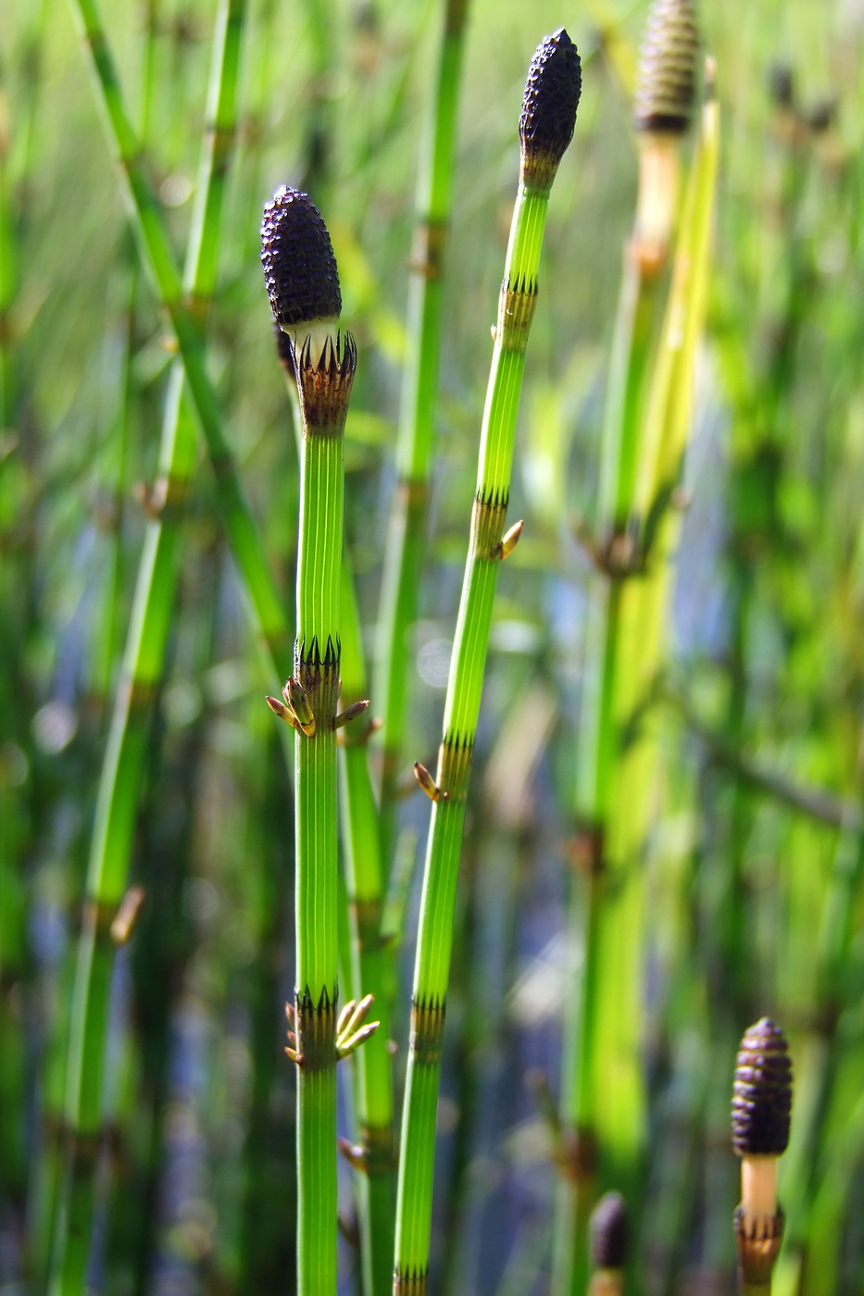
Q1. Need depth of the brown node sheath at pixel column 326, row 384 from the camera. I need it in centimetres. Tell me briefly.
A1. It's about 22.4 cm away.

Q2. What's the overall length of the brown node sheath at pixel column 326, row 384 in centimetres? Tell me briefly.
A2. I'd say 1.2 cm.

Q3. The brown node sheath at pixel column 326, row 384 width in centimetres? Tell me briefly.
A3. 0.6 cm or so.

